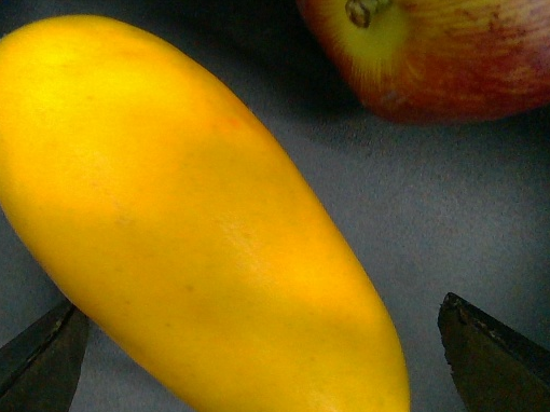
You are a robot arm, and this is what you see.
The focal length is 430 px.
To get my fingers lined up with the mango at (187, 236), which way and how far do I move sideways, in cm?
Probably 1.3 cm to the left.
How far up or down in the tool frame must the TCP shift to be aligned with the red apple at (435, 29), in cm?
Move the gripper 5.9 cm up.
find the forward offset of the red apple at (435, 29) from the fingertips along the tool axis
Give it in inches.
0.3 in ahead.
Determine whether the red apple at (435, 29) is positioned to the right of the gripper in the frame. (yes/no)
Yes
